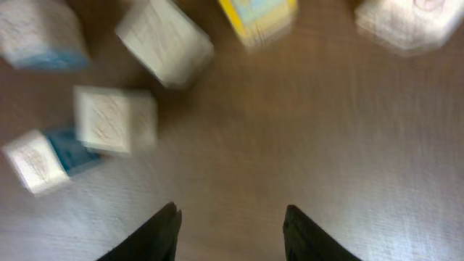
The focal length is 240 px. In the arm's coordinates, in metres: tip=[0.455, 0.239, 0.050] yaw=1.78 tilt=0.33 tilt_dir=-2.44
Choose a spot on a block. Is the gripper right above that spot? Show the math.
Block: pixel (114, 112)
Going straight down, the gripper lands at: (244, 173)
Gap right in the picture ≈ -0.065 m
Gap up in the picture ≈ 0.039 m
Picture right, in the arm's axes = (cos(yaw), sin(yaw)) = (cos(1.78), sin(1.78)) = (-0.208, 0.978)
Picture up, in the arm's axes = (-sin(yaw), cos(yaw)) = (-0.978, -0.208)
Move = gap right × picture right + gap up × picture up = -0.065 × (-0.208, 0.978) + 0.039 × (-0.978, -0.208) = (-0.025, -0.072) m
Target = tip + move = (0.455, 0.239) + (-0.025, -0.072) = (0.430, 0.167) m
Distance to move = √((-0.025)² + (-0.072)²) = 0.076 m
Lined up (within 0.02 m)? 0.076 ≥ 0.02, so no
